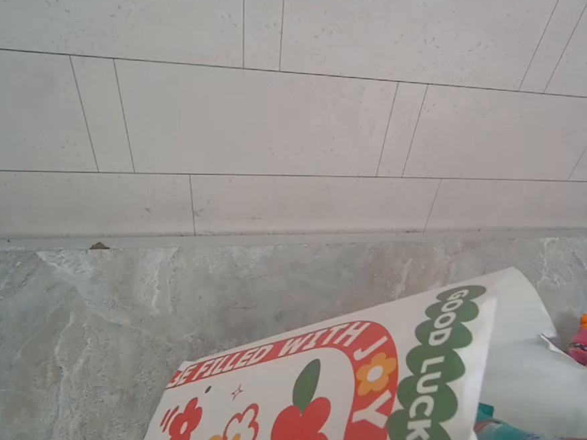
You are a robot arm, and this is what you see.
What is the depth value of the point at <111, 143> in centimeters? A rough figure will do. Just the number.
Answer: 53
Is it more than 70 cm from the camera to the point at <540, 68>?
Answer: no
How far is the point at <90, 269> from me, looking through this camera in centimeters? A rough figure will do. Just the number.
Answer: 53
Tell me the distance between the point at <90, 269> and the point at <118, 408>. [centimeters] A rough figure will do. Just the number.
Answer: 17
Let me know the depth of the point at <118, 408>. [centimeters] A rough figure will do. Just the number.
Answer: 42
Is it the point at <451, 39> or the point at <122, 207> that's closer to the camera?
Answer: point at <451, 39>
What depth does the camera see the point at <242, 279> at in centimeters? A rough figure will do. Just the number.
Answer: 54
I need the actual distance from the point at <111, 143> to the point at <451, 39>, not the on-screen one. [centimeters] A rough figure will do. Just the number.
Answer: 38
